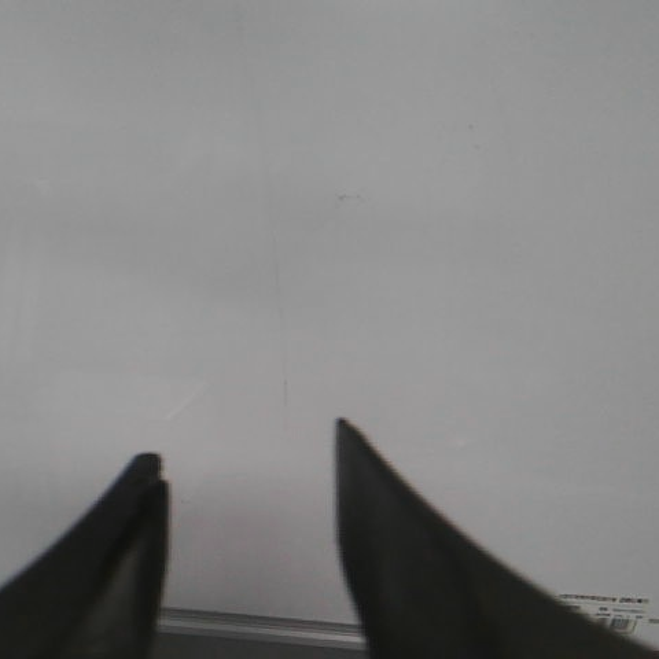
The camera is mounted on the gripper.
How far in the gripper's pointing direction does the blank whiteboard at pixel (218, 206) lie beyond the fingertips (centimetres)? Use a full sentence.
The approach depth from the fingertips to the blank whiteboard at pixel (218, 206) is about 18.4cm.
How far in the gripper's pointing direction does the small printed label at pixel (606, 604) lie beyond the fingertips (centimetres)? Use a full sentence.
The approach depth from the fingertips to the small printed label at pixel (606, 604) is about 19.6cm.
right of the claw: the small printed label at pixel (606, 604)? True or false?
True
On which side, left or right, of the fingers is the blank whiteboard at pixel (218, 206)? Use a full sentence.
Aligning the TCP with the blank whiteboard at pixel (218, 206) requires a shift to the left.
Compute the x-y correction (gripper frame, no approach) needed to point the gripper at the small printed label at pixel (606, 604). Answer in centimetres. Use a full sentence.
The sideways and vertical offset from the gripper's axis to the small printed label at pixel (606, 604) is 19.3cm right and 20.8cm down.
